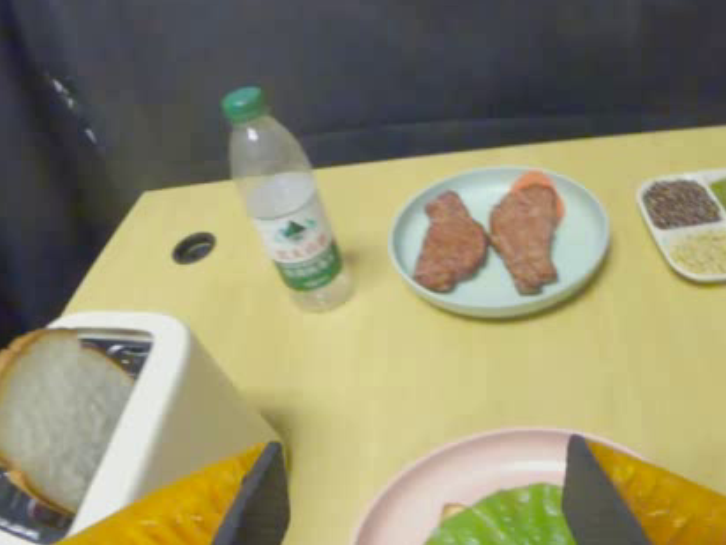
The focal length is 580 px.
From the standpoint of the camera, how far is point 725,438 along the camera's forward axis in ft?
1.073

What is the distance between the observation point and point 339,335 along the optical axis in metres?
0.510

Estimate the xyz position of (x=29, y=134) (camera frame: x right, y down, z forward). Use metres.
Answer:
(-0.520, -0.225, 0.759)

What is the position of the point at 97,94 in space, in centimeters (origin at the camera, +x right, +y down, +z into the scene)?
(-42.8, -30.8, 80.7)

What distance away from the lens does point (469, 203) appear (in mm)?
597

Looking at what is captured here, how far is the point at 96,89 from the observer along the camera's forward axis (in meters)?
0.801

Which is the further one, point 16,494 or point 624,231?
point 624,231

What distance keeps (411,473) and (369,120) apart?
62.3 cm

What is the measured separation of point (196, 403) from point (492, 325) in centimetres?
26.3

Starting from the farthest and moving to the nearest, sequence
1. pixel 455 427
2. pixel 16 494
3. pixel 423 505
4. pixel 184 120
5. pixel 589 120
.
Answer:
1. pixel 184 120
2. pixel 589 120
3. pixel 455 427
4. pixel 423 505
5. pixel 16 494

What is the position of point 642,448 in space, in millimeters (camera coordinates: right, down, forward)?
(184, 142, 344)

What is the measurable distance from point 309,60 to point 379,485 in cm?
65.0

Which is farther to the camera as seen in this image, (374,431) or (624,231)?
(624,231)

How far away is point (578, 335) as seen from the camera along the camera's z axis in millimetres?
440

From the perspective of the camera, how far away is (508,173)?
0.605m

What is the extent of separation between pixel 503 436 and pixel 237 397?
17.2 centimetres

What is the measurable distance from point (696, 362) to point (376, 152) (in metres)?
0.602

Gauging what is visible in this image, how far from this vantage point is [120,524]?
4.01 inches

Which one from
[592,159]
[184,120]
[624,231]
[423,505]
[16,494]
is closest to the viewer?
[16,494]

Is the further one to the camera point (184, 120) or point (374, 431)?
point (184, 120)

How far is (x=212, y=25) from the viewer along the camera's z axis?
0.741m

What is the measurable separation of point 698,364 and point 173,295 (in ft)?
1.707

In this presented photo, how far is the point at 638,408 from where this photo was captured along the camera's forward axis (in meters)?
0.370
